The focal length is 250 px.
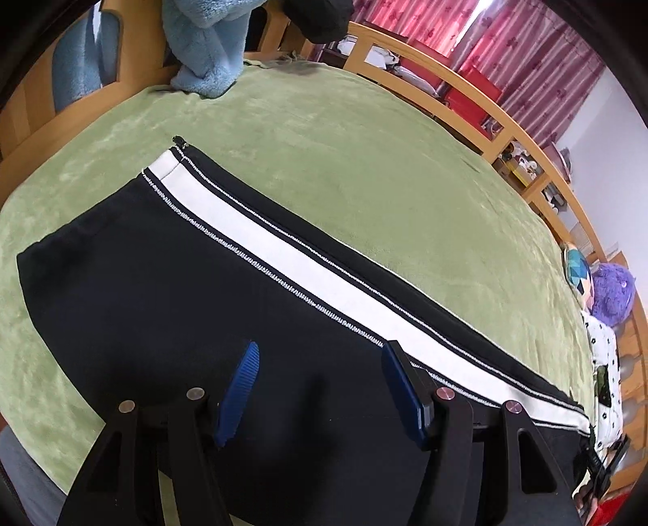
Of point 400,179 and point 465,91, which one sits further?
point 465,91

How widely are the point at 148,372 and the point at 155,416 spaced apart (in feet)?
0.24

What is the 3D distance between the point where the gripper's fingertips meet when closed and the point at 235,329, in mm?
60

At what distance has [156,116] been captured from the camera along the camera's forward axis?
264 mm

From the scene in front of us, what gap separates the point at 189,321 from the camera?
0.474 feet

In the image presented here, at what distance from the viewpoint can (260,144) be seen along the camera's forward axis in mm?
307

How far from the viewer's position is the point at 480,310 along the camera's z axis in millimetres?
297

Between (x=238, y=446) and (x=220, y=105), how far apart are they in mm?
484

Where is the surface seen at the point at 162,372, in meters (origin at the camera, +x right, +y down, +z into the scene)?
(-0.096, 0.055, 0.122)

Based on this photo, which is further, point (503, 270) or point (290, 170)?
point (503, 270)

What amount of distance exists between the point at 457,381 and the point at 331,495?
149mm

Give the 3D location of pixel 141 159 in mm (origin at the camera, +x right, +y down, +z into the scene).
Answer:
(-218, -149, 219)

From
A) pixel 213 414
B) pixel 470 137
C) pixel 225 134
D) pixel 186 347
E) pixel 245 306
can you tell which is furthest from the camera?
pixel 470 137

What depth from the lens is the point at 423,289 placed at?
0.27m

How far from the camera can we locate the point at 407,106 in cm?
68.6

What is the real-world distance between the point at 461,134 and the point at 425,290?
2.814 ft

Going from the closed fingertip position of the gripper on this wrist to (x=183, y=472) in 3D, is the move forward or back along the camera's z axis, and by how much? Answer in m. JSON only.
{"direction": "back", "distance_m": 0.091}

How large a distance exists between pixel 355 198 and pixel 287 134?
0.532 ft

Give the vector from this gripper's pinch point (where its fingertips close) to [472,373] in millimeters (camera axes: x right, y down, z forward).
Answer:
(149, 55, 68)

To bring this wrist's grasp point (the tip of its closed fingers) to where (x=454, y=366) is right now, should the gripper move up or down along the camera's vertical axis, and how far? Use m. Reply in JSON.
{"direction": "down", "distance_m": 0.044}

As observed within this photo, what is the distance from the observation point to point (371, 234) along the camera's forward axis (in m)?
0.28

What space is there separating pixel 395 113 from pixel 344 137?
0.37 metres

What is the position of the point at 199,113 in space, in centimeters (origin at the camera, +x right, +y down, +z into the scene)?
(-19.9, -27.7, 30.4)

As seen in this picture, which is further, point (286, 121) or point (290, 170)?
point (286, 121)

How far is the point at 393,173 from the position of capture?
38.9 cm

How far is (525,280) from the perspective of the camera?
42.6 cm

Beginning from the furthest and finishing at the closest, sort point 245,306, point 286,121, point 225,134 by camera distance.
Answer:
1. point 286,121
2. point 225,134
3. point 245,306
